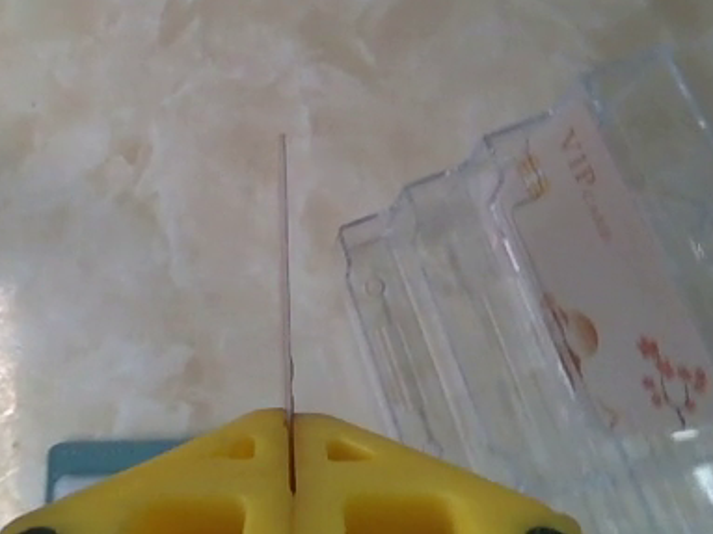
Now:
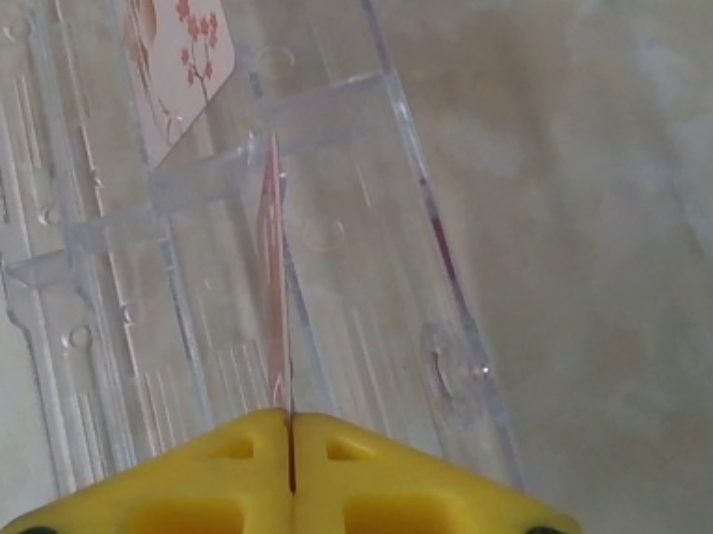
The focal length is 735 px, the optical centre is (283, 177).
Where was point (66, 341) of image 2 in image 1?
out of view
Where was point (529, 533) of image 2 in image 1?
on the gripper
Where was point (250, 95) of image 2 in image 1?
hidden
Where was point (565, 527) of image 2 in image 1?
on the gripper
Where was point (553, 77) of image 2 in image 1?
out of view
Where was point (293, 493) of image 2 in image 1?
on the gripper
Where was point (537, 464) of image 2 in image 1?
out of view
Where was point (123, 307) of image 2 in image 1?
out of view
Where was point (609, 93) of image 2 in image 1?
out of view
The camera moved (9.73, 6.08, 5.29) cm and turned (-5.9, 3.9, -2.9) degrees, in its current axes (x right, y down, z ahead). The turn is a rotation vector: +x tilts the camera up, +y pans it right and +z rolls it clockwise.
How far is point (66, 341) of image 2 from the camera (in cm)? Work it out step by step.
In image 1: out of view, so can't triangulate
Depth by eye ≈ 20.8 cm
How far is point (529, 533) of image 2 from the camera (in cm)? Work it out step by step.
In image 1: it moves with the camera, so can't triangulate
Depth by eye ≈ 6.3 cm
